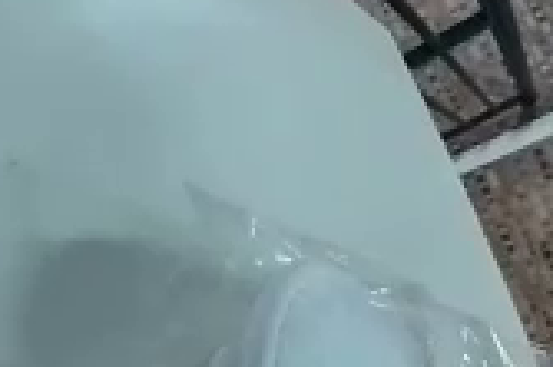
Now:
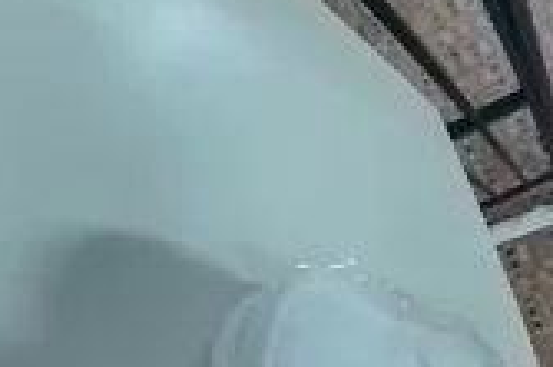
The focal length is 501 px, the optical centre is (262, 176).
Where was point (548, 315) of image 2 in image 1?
[520, 240]
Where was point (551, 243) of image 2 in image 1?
[520, 167]
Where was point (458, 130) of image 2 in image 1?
[418, 57]
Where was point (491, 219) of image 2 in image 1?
[457, 148]
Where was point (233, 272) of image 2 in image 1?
[88, 237]
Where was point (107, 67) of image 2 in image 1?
out of view
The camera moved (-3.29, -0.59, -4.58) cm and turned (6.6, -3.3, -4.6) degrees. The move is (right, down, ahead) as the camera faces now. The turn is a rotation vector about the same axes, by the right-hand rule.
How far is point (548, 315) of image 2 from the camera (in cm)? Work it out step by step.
Same point in image 1: (520, 240)
Lens distortion: too large to triangulate
Estimated depth ≈ 258.4 cm
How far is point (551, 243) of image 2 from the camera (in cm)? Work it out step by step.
Same point in image 1: (520, 167)
Lens distortion: too large to triangulate
Estimated depth ≈ 263.8 cm
